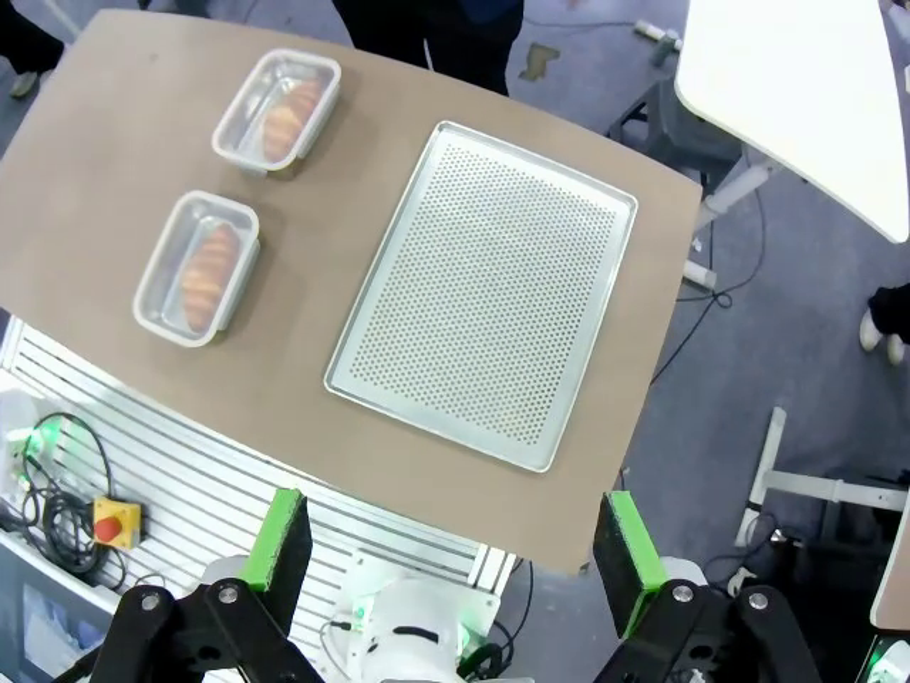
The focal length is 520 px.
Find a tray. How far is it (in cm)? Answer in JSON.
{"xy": [491, 292], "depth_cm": 66.9}
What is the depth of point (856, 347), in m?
1.667
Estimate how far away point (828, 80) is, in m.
0.774
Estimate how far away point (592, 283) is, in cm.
67.8
